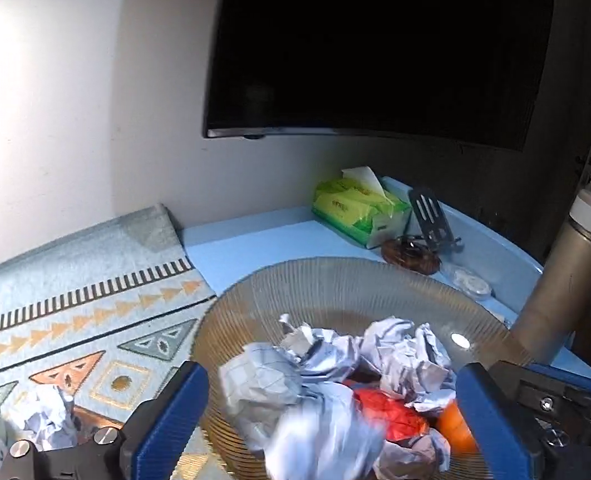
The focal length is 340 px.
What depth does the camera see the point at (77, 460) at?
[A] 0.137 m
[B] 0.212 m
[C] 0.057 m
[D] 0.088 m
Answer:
[C] 0.057 m
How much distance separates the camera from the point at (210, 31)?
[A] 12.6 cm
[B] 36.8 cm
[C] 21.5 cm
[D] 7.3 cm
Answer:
[B] 36.8 cm
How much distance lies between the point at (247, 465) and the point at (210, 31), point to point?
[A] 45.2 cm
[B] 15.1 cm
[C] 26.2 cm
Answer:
[A] 45.2 cm
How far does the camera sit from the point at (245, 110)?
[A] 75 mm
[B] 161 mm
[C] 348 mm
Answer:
[C] 348 mm
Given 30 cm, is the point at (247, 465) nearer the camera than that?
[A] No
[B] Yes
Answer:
[B] Yes
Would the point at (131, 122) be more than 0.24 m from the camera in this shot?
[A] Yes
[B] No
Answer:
[A] Yes
